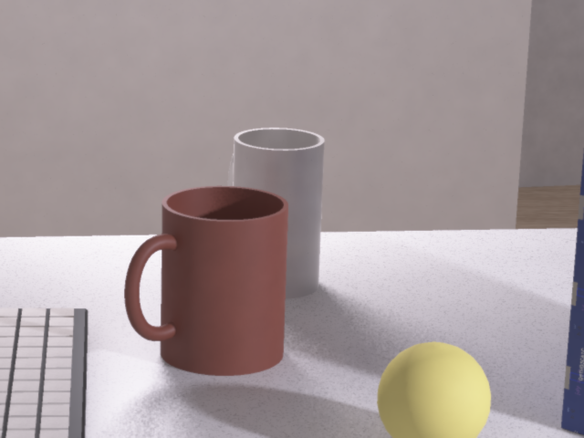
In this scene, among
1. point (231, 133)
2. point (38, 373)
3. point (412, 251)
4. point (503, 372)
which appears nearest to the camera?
point (38, 373)

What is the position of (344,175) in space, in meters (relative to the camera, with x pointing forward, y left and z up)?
(2.720, -0.078, 0.065)

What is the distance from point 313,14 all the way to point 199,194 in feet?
4.747

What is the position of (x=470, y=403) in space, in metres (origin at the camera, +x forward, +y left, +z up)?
(1.041, -0.102, -0.106)

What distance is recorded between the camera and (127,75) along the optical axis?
2.623m

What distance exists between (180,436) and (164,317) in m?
0.129

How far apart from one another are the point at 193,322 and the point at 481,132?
5.282 feet

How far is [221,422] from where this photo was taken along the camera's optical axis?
1110 mm

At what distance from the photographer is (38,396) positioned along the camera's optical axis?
43.41 inches

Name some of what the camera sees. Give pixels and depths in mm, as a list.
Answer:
- ball (433, 393): 1036 mm

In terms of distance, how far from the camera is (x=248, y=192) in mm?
1226

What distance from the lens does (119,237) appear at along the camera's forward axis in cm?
146.0

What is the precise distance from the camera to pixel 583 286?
42.73 inches

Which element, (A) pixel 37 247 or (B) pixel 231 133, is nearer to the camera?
(A) pixel 37 247

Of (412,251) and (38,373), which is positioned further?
(412,251)

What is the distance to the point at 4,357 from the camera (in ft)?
3.791

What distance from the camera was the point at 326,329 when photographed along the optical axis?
4.171 feet

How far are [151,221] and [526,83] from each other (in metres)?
1.531
